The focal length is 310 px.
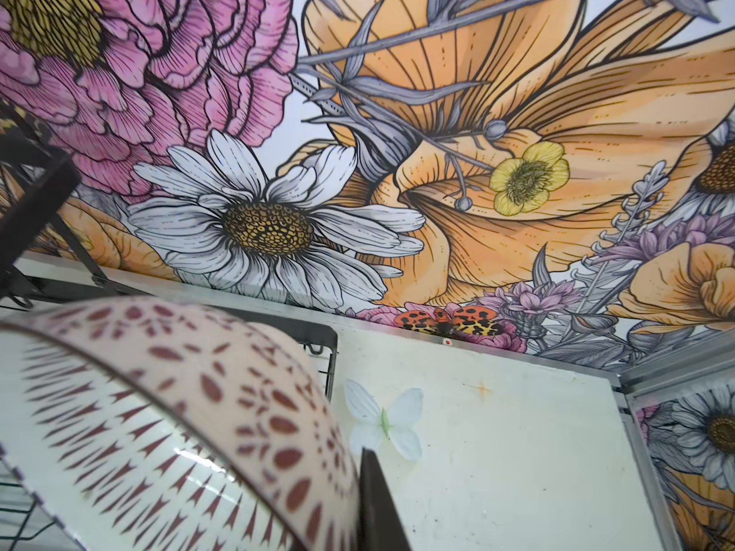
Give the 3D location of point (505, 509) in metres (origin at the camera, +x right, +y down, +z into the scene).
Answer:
(0.156, 0.250, 0.349)

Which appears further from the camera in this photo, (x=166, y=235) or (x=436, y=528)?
(x=166, y=235)

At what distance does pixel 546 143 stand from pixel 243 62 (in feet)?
0.748

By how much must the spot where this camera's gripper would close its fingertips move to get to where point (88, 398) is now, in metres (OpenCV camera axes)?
(-0.089, -0.016, 0.007)

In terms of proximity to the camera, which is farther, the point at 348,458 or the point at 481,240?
the point at 481,240

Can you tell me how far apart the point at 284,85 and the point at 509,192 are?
20.0 centimetres

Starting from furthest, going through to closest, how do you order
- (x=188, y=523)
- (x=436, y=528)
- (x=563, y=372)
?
(x=563, y=372)
(x=436, y=528)
(x=188, y=523)

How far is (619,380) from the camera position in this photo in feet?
1.639

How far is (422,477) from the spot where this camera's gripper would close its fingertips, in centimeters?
31.3

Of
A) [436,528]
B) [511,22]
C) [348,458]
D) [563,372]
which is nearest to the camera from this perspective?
[348,458]

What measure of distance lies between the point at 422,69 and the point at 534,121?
88 mm

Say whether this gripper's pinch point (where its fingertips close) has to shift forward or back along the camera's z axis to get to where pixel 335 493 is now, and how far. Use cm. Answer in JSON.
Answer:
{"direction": "back", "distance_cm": 3.1}

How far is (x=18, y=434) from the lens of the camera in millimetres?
85

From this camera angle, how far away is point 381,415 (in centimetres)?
37.8

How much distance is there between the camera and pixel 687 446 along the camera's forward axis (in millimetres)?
433

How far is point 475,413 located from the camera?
40.4 cm

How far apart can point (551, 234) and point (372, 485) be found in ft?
1.005

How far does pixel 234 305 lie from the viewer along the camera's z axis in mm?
429

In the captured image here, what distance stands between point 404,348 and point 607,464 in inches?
11.34

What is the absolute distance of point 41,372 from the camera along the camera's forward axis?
84 mm

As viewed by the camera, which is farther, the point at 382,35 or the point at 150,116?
the point at 150,116

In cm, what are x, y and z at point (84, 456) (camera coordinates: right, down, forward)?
(-10.0, 6.0, 9.9)

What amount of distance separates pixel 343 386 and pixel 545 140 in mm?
314

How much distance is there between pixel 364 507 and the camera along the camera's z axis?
65mm

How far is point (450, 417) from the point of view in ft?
1.293

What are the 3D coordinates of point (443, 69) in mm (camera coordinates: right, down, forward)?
(49, -127, 215)

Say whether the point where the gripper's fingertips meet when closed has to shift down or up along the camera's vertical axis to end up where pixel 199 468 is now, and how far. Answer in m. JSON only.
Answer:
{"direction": "down", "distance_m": 0.018}
